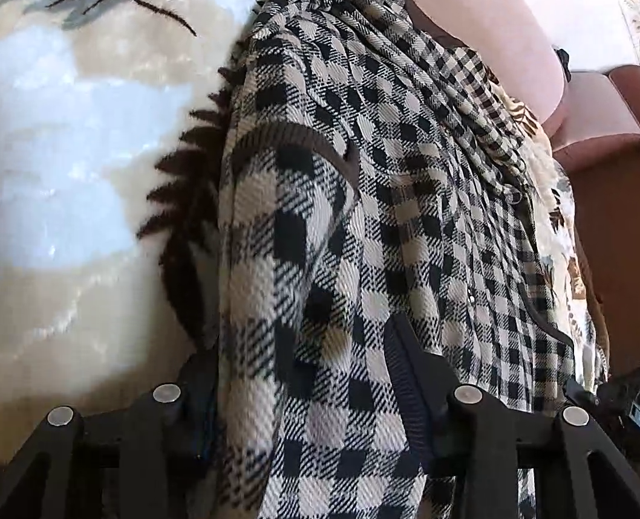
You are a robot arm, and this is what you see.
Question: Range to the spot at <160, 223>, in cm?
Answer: 10.8cm

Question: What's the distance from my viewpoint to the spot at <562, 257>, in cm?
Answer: 54.0cm

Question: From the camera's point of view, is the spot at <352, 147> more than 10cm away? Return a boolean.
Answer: true

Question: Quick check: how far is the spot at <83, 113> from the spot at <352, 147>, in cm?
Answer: 12.8cm

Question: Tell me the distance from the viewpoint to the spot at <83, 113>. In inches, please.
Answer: 3.7in

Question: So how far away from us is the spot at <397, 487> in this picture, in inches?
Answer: 5.1in

